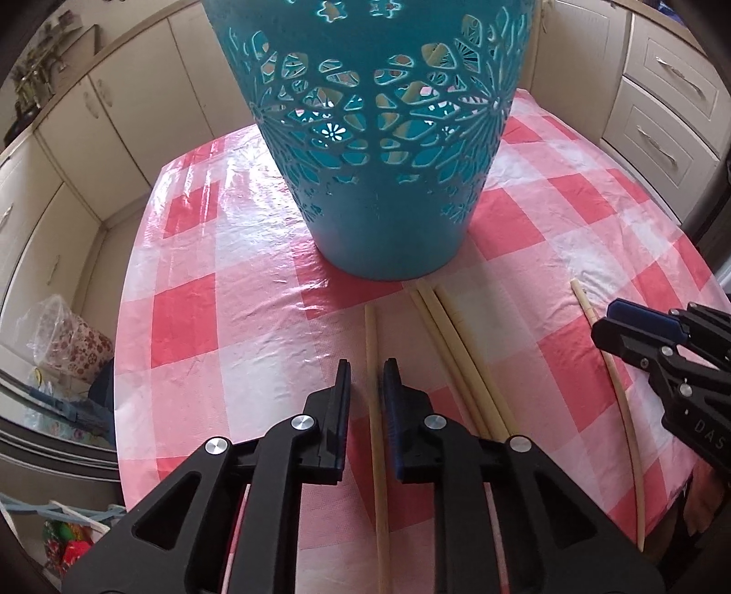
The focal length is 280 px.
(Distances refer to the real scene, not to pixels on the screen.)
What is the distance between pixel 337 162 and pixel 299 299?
0.086 meters

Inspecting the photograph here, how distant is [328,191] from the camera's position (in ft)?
0.333

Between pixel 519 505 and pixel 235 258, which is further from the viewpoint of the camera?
pixel 235 258

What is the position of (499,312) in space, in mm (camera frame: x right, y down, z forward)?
(73, 9, 140)

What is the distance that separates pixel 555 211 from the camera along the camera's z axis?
0.173 meters

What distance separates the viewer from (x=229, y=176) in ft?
0.734

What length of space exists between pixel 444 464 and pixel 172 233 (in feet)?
0.800

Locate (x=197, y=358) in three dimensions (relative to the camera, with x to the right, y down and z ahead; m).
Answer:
(-0.095, 0.035, 0.139)

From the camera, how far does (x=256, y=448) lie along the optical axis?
71mm

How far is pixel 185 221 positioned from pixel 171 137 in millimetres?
996

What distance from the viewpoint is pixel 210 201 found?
208 millimetres

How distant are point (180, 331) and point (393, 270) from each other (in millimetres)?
135

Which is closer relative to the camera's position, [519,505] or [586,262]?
[519,505]

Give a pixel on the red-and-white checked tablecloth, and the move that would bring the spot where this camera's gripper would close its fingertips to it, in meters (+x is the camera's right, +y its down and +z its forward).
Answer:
(229, 320), offset (-0.078, -0.021, 0.020)

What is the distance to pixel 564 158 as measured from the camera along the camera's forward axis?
207mm

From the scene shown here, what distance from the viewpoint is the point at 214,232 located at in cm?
18.8

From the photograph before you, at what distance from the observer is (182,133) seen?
0.782 metres

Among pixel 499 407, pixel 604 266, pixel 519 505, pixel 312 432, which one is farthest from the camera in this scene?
pixel 604 266

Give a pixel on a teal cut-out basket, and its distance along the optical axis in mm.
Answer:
(379, 137), 75 mm
